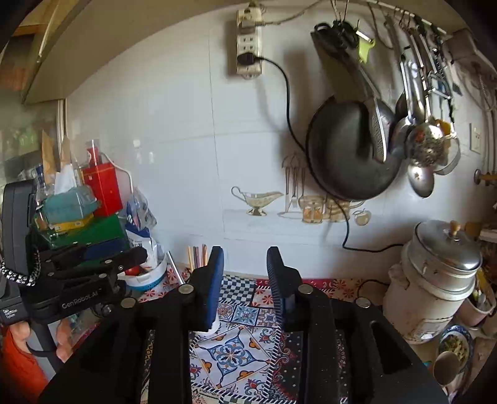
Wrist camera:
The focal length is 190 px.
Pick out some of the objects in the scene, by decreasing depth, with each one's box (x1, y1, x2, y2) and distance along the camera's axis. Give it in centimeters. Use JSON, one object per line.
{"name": "red box", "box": [82, 163, 123, 217], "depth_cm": 53.8}
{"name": "black frying pan", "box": [306, 97, 402, 201], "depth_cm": 31.0}

